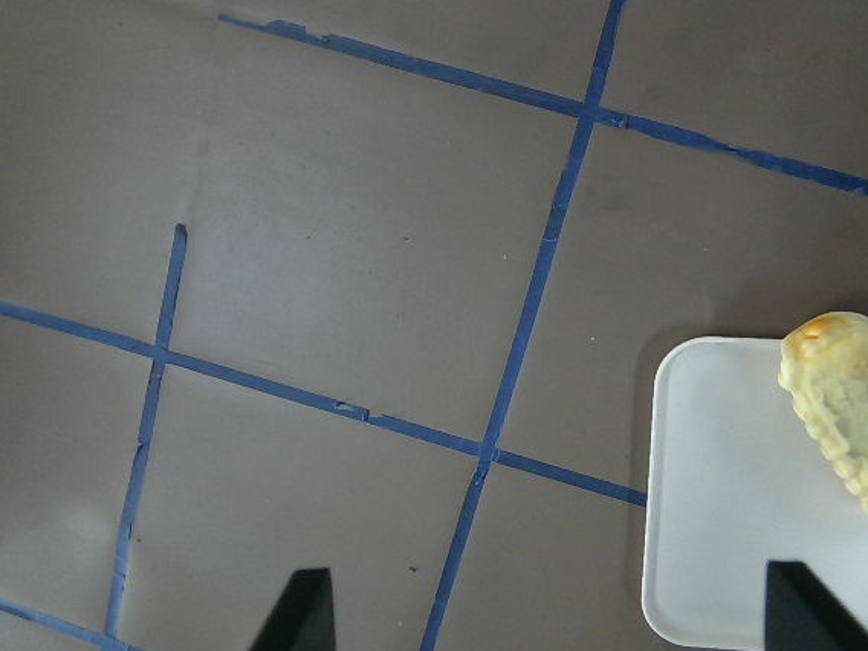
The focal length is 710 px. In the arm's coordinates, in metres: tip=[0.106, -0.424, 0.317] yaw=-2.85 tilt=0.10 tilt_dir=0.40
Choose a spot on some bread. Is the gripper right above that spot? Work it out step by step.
Bread: pixel (861, 404)
Spot straight below the gripper: (559, 351)
Gap right in the image: about 0.175 m
Gap up in the image: about -0.024 m
Image right, in the arm's axes = (cos(yaw), sin(yaw)) = (cos(-2.85), sin(-2.85)) = (-0.958, -0.287)
Image up, in the arm's axes = (-sin(yaw), cos(yaw)) = (0.287, -0.958)
Move = gap right * image right + gap up * image up = 0.175 * (-0.958, -0.287) + (-0.024) * (0.287, -0.958) = (-0.175, -0.027) m
Goal = tip + move = (0.106, -0.424) + (-0.175, -0.027) = (-0.069, -0.451) m
Length of the move = sqrt((-0.175)^2 + (-0.027)^2) = 0.177 m
Lined up (within 0.02 m)? 0.177 >= 0.02, so no
